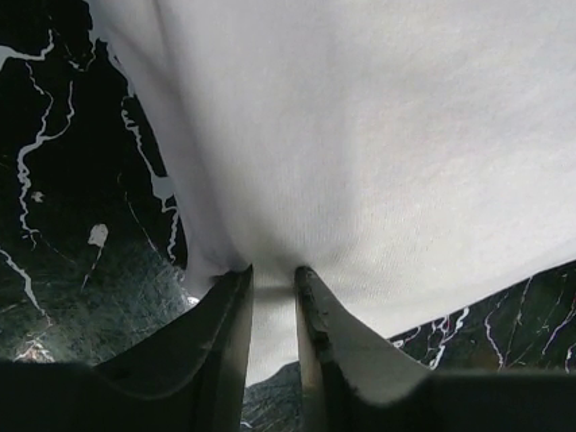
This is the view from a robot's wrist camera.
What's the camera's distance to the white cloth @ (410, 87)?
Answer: Depth: 13 centimeters.
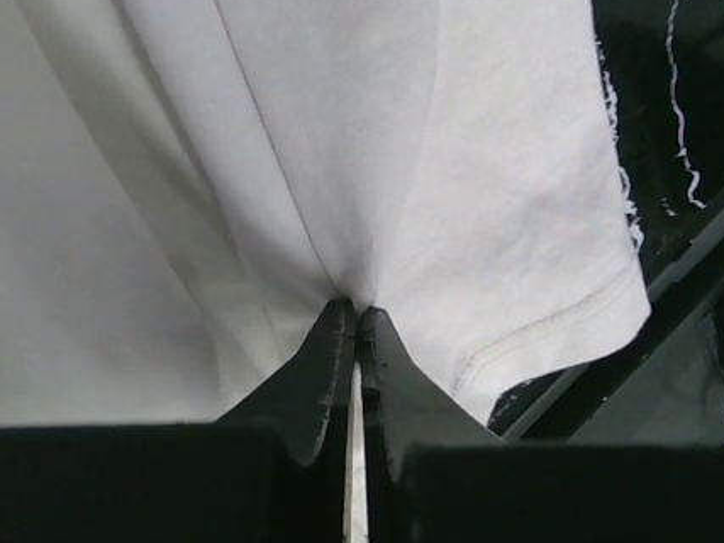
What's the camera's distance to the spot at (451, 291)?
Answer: Depth: 17 centimeters.
